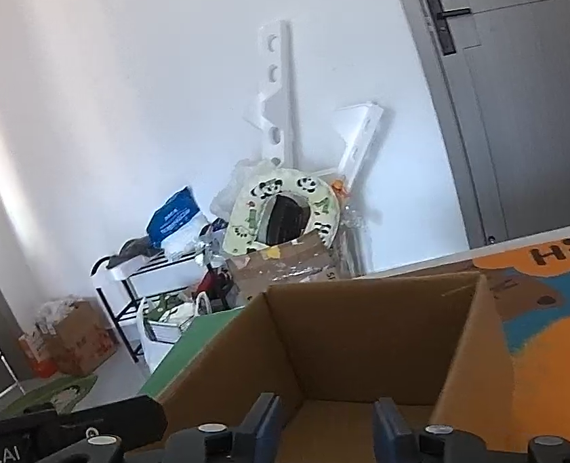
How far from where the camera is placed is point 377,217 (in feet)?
6.602

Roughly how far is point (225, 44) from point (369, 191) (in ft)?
2.686

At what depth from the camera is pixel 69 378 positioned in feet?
7.943

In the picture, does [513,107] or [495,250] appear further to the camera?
[513,107]

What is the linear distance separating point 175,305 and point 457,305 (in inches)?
67.73

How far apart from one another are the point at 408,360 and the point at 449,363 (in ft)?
0.092

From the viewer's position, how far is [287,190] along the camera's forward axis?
1.707m

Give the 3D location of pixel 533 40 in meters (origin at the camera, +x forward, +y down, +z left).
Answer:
(1.628, -0.734, -0.898)

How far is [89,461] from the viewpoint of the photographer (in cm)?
7.8

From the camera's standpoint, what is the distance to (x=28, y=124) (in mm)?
2251

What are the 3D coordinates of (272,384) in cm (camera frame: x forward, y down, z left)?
(34.3, 10.6, 1.0)

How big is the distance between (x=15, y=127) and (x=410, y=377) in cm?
251.4

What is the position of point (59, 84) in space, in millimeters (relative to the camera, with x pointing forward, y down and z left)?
(2135, -701, 1048)

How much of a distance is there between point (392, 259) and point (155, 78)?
1.244 meters

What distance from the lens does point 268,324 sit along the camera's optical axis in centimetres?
35.2

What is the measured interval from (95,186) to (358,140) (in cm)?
124.7

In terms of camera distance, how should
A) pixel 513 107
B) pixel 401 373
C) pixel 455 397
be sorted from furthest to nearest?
pixel 513 107 → pixel 401 373 → pixel 455 397

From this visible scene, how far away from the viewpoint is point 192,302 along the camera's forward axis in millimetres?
1878

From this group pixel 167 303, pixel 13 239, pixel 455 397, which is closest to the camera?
pixel 455 397

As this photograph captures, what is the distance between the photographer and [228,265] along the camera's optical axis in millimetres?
1866

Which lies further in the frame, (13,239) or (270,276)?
(13,239)

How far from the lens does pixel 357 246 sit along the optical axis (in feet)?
6.759
